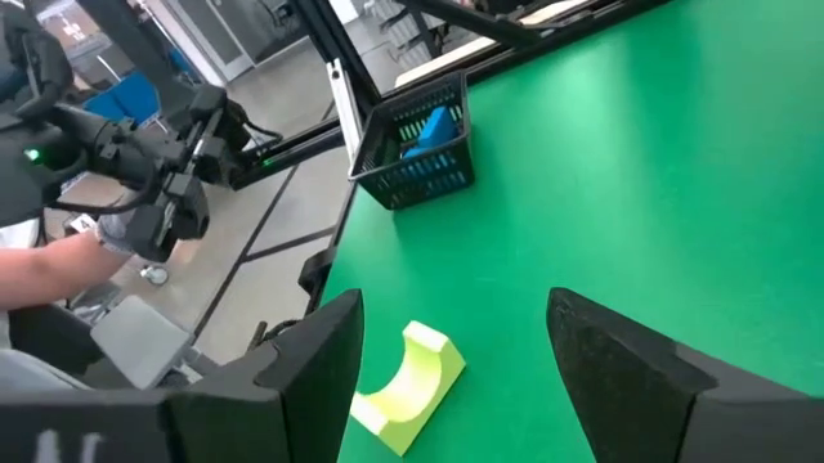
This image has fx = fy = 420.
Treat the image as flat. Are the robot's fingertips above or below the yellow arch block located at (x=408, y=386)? above
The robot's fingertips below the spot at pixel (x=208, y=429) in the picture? no
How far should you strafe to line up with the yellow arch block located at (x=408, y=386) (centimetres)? 1.4 centimetres left
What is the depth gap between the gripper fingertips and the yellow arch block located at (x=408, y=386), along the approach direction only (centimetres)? about 8.6 centimetres
